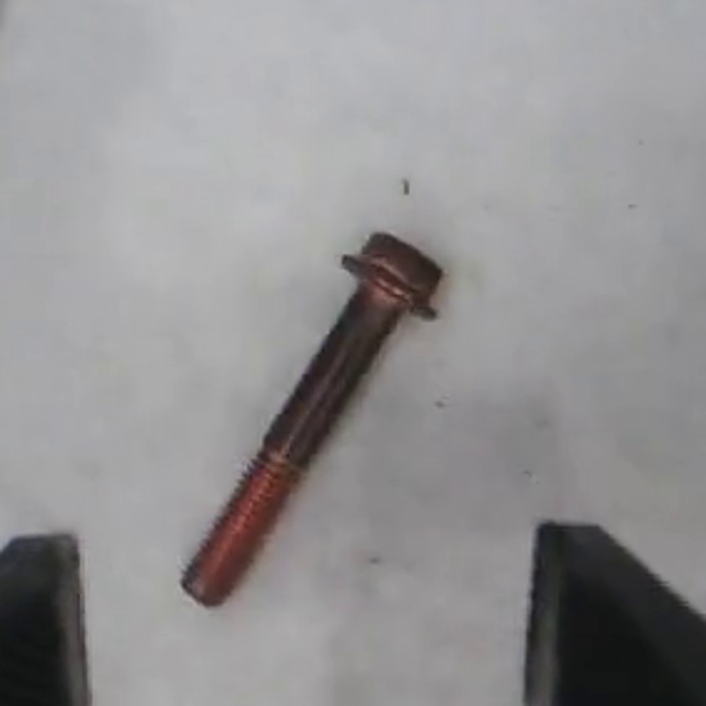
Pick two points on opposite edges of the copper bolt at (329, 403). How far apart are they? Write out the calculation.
Physical size ≈ 7.2 cm
Edges: (236, 588), (410, 245)
Apparent size = √((410 − 236)² + (588 − 245)²) = 385 px
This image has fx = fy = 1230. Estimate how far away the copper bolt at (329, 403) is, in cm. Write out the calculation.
Depth = focal length × physical size / apparent size = 1230 × 7.2 / 385 = 23.0 cm
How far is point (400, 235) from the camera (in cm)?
24.8
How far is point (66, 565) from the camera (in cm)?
11.2
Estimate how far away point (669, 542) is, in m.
0.229
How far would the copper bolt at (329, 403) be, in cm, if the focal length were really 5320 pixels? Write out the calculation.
Depth = focal length × physical size / apparent size = 5320 × 7.2 / 385 = 99.5 cm
